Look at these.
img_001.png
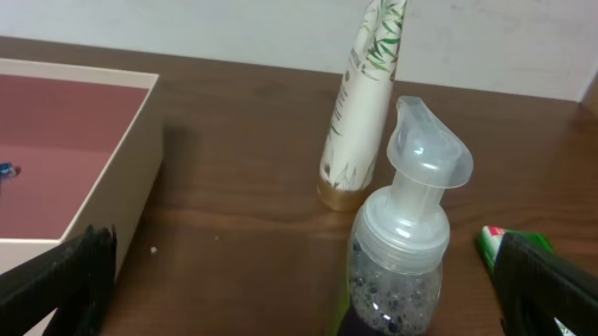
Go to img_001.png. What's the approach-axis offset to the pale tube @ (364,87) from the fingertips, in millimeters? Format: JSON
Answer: {"answer_mm": 202}
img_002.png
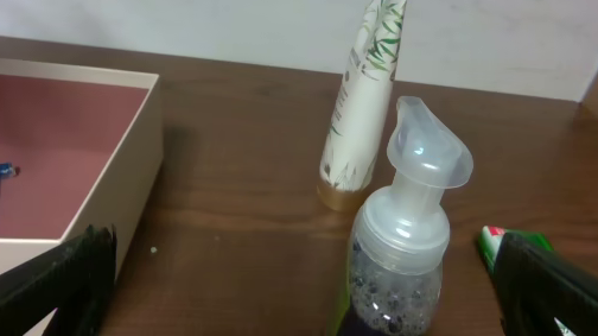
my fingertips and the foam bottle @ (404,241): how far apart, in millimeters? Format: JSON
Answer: {"answer_mm": 84}
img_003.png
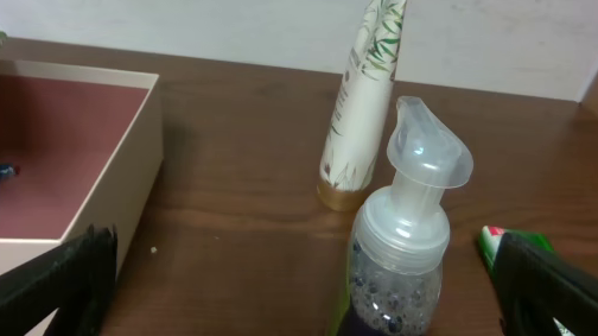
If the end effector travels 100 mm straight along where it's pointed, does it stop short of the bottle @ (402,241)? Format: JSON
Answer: {"answer": false}
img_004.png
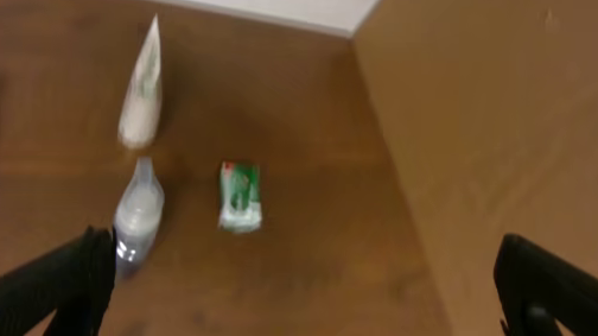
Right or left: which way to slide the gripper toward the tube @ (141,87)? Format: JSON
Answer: {"answer": "left"}
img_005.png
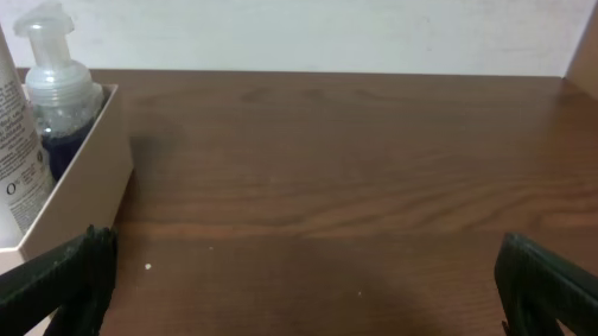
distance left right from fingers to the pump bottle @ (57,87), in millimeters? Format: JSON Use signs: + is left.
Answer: {"left_mm": 174}
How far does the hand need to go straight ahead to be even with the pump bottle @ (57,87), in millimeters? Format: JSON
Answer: {"answer_mm": 180}
